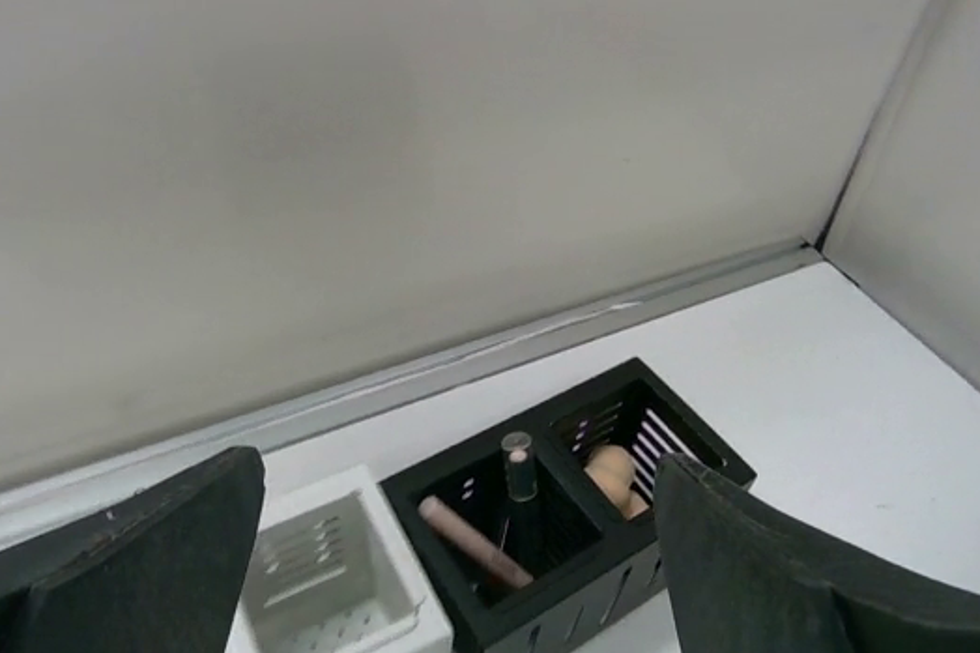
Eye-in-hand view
Could you estimate how far the white box at pixel (382, 637) is from the camera?
13.3 inches
Looking at the image, how far left or right of the fingertips is the white box at pixel (382, 637)?
1.6 inches to the left
Figure out whether the black box at pixel (597, 565) lies left or right of the hand.
right
How far forward along the approach axis does the black box at pixel (597, 565) sit relative to the gripper's fingertips?
3.2 inches
